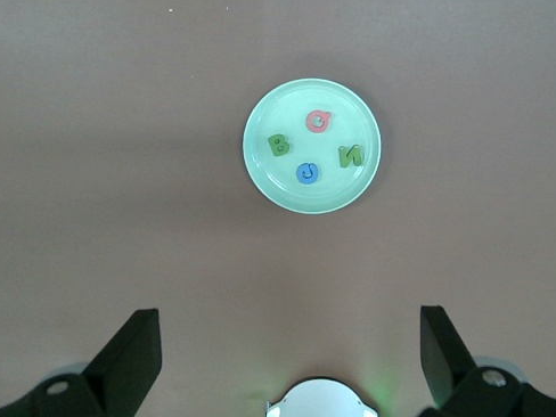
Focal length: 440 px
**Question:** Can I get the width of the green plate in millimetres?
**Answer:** 198 mm

